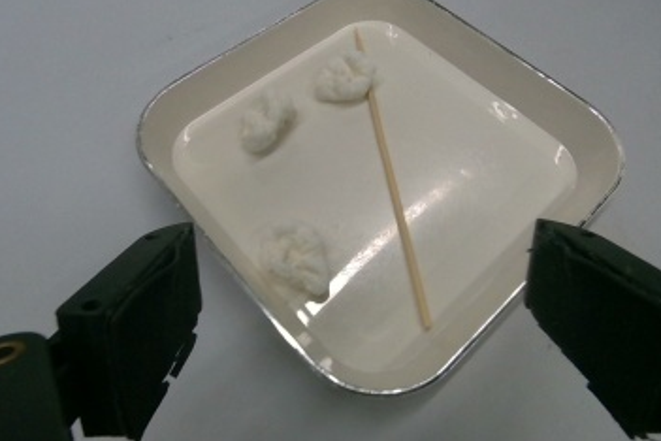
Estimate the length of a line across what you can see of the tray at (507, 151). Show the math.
Actual size ~ 14.9 cm
Edge pixels: (241, 45), (516, 295)
Size in the image = sqrt((516 - 241)**2 + (295 - 45)**2) = 372 px
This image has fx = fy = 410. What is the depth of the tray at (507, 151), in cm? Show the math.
Distance = focal length * actual size / size in the image = 410 * 14.9 / 372 = 16.4 cm
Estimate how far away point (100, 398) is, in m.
0.064
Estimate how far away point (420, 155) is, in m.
0.172
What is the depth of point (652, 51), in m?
0.203
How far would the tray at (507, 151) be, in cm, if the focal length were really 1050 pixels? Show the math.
Distance = focal length * actual size / size in the image = 1050 * 14.9 / 372 = 42.1 cm
